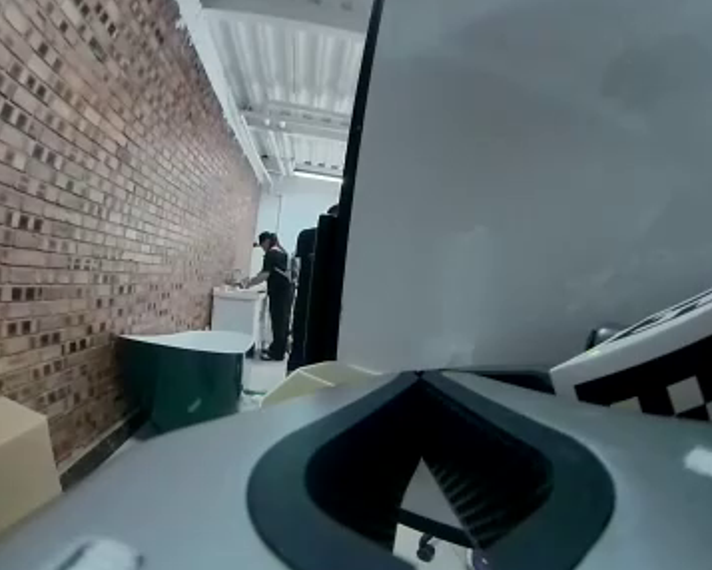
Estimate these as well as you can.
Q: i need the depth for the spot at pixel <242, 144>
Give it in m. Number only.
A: 3.14
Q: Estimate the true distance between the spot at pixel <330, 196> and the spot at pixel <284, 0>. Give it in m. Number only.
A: 2.44
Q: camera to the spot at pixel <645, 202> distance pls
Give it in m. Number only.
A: 0.16
